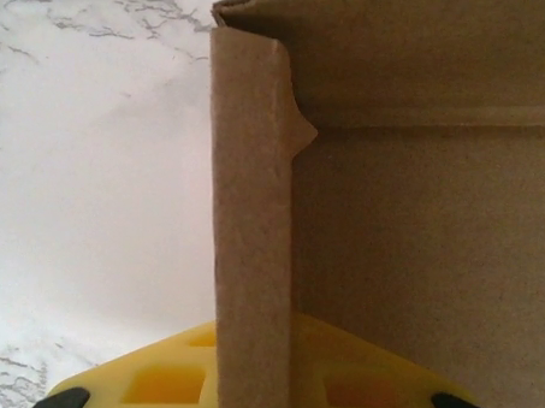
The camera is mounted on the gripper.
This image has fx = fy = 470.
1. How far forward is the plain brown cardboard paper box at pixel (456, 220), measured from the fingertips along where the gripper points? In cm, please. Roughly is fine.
Around 2 centimeters forward.
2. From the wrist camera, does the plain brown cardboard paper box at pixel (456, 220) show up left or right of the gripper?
The plain brown cardboard paper box at pixel (456, 220)? right.
